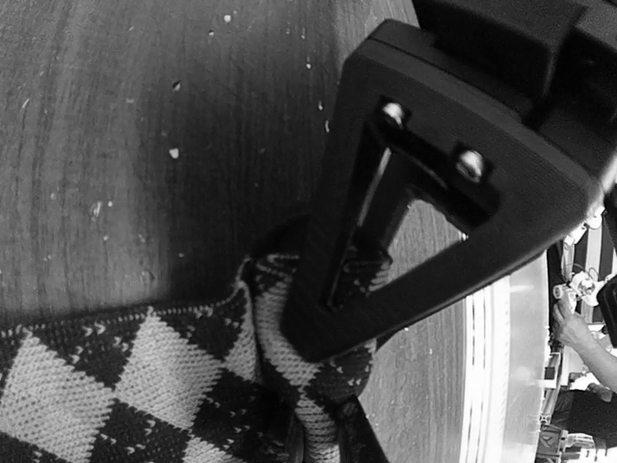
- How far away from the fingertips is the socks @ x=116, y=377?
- 6.1 centimetres
